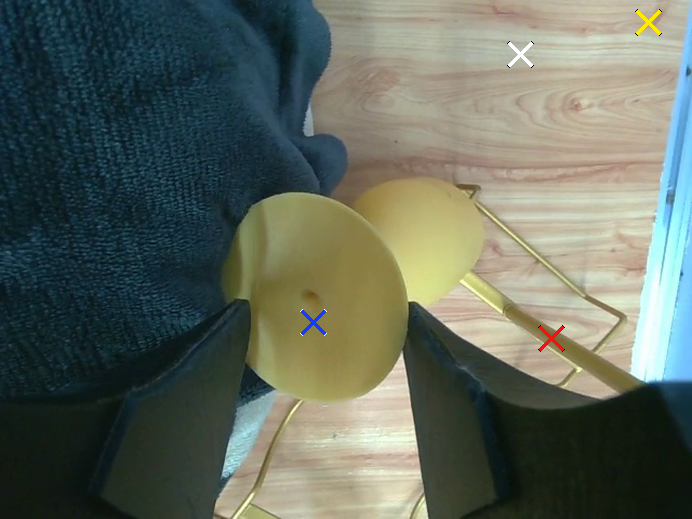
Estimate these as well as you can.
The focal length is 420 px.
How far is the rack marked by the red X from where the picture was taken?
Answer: 24.4 centimetres
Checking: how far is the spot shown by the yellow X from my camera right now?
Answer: 31.4 centimetres
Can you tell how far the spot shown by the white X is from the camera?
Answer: 30.8 centimetres
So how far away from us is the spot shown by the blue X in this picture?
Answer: 14.0 centimetres
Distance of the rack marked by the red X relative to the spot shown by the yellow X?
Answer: 26.0 centimetres
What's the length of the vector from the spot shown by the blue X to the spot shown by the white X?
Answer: 27.8 centimetres
